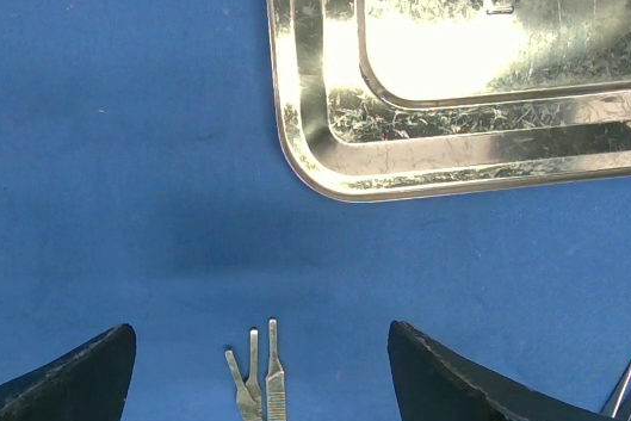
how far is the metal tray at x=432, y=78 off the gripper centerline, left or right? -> Right: 6.8 centimetres
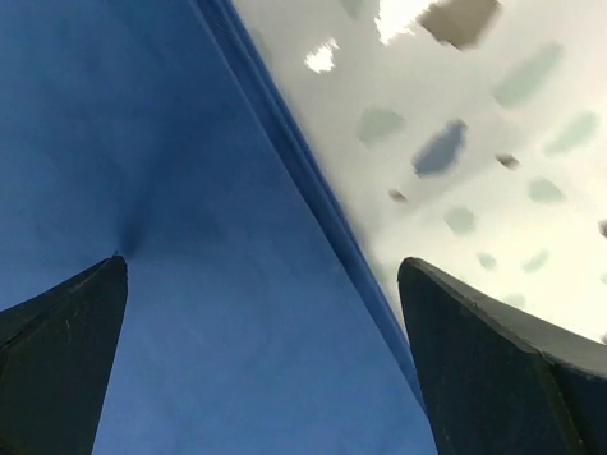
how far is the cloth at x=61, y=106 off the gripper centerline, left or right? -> Left: 5.4 centimetres
